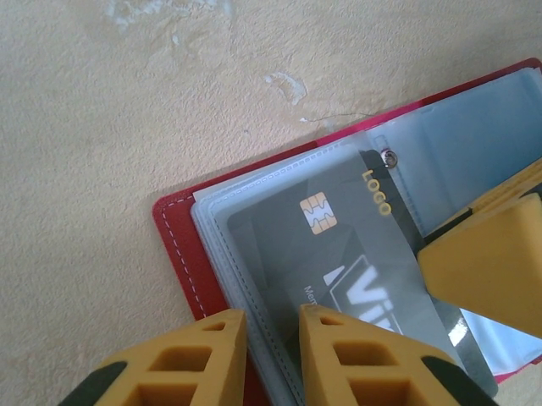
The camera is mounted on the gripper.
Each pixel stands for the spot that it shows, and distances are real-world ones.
Calculate the distance from point <303, 39> to point <363, 129>. Round it.
Answer: approximately 4 cm
I need to know if point <184, 282> is closer than 7 cm to the camera.
Answer: no
How far apart are point <46, 290> and point <318, 191> in real space, point to point? Round it.
Answer: approximately 9 cm
